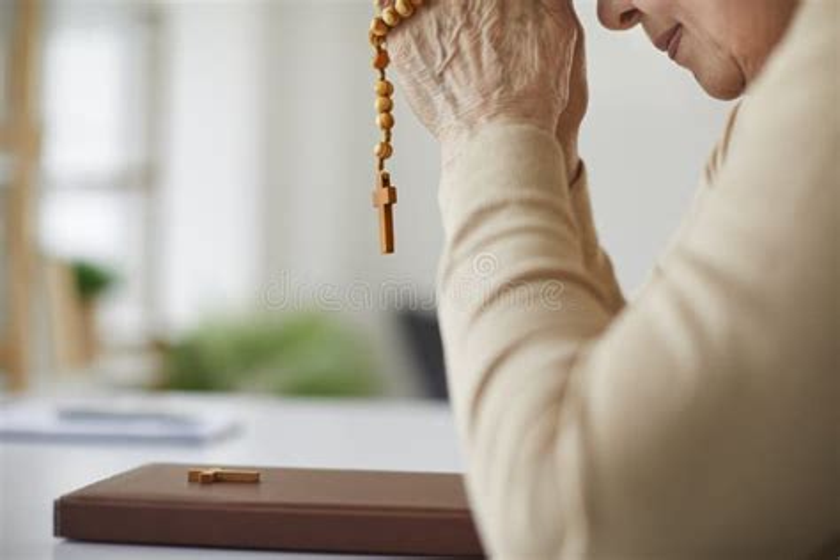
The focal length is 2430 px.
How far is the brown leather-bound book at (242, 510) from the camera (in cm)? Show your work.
Edge pixels: (54, 502), (470, 515)
True span ≈ 17.8 cm
Span in pixels = √((470 - 54)² + (515 - 502)²) = 416 px
Depth = focal length × true span / span in pixels = 2430 × 17.8 / 416 = 104.0 cm
